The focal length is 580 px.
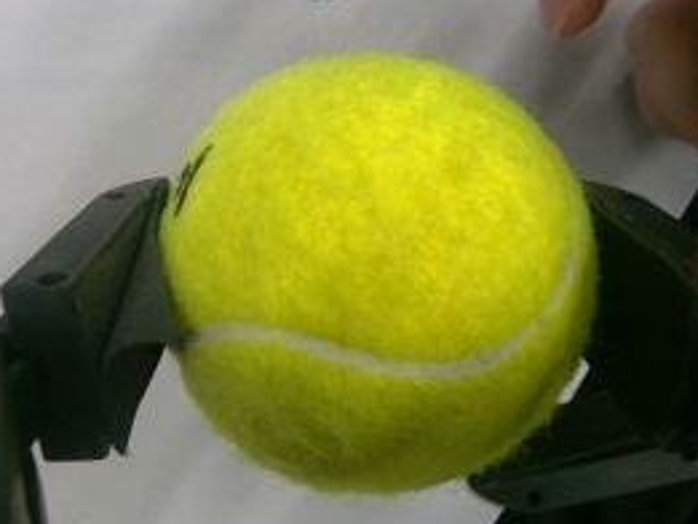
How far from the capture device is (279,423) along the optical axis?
6.8cm

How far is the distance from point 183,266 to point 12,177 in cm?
10.7

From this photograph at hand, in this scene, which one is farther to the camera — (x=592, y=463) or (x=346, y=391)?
(x=592, y=463)

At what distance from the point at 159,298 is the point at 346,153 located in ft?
0.108

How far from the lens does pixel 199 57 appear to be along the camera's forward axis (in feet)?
0.534

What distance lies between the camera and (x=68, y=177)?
0.158 metres

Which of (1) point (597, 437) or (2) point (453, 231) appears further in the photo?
(1) point (597, 437)

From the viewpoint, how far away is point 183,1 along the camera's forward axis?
0.161 m

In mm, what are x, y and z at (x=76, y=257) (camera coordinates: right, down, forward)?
(-35, -1, 75)

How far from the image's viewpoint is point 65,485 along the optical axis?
164 millimetres

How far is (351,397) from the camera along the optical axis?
0.064 metres

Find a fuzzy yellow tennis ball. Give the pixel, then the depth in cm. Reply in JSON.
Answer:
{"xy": [375, 266], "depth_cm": 6.3}

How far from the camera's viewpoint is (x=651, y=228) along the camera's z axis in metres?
0.083

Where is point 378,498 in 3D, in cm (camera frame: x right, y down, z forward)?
(0.9, 7.5, 18.4)

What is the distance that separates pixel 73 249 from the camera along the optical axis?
0.254ft

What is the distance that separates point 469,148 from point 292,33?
0.116 meters
